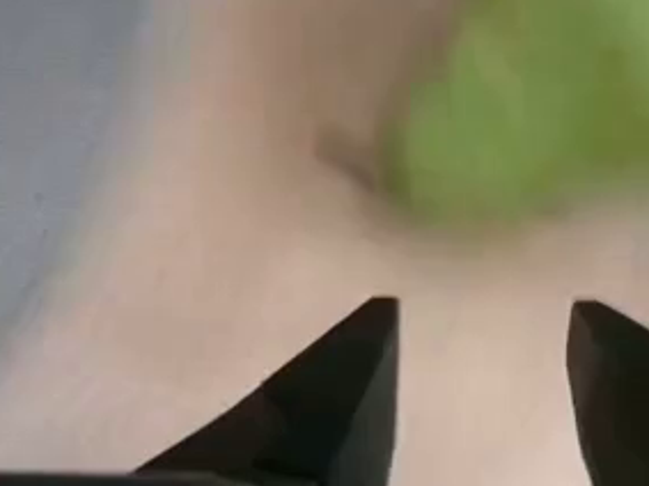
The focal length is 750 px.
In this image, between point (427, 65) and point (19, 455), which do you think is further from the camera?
point (427, 65)

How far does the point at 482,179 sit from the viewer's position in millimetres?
196

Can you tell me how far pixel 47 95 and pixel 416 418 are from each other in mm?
106

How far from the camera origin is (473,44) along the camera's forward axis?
208 millimetres

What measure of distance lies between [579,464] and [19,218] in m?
0.140

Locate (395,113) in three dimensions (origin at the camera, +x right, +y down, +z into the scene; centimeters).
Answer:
(1.9, -3.4, 19.3)

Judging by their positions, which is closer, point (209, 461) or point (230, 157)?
point (209, 461)

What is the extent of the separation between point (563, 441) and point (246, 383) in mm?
82

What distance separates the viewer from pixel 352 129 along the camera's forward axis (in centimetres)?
18.7

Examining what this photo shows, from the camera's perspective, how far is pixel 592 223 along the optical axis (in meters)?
0.207

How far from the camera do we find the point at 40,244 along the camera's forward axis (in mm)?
151

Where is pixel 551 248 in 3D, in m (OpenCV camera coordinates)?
(0.063, 0.002, 0.199)

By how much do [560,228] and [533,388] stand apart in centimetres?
4.7

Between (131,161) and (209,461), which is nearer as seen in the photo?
(209,461)

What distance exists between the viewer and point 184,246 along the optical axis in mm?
163

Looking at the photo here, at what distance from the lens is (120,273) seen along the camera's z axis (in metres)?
0.156

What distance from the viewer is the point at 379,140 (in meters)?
0.189
